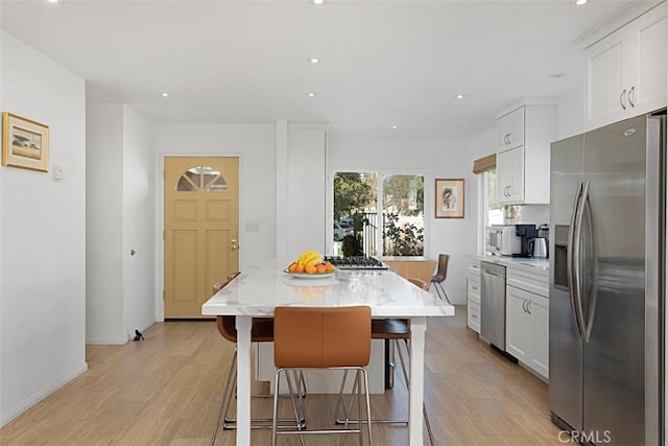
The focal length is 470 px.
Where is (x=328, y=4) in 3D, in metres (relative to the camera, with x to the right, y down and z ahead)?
(-0.03, -1.21, 2.61)

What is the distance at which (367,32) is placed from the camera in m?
2.99

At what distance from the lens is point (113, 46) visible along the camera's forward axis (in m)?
3.24

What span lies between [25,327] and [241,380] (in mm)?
1943

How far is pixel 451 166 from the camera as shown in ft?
23.4

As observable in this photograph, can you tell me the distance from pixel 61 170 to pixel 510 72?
3.60 meters

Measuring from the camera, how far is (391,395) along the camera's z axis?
3.45m

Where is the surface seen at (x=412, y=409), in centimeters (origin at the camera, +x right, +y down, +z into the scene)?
(37, 89, 224)

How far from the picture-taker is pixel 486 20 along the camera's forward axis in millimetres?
2795

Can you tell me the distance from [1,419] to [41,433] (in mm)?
340

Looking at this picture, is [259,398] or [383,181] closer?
[259,398]

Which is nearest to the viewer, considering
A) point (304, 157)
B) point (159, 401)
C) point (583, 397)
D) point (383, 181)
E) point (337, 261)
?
point (583, 397)

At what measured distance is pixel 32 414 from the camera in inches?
122

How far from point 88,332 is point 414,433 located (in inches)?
156

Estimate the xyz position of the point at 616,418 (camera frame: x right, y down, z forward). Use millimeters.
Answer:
(1398, 967, 2338)

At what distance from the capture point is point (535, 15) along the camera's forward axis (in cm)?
273

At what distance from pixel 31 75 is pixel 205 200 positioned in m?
2.86

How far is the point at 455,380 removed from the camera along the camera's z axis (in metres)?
3.79

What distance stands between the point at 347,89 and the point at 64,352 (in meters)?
3.20

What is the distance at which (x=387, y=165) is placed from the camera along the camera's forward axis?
7.10 m

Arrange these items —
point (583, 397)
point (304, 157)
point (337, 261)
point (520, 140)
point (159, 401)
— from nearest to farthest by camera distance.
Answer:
point (583, 397) < point (159, 401) < point (337, 261) < point (520, 140) < point (304, 157)

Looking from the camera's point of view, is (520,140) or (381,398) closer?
(381,398)

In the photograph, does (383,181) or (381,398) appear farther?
(383,181)
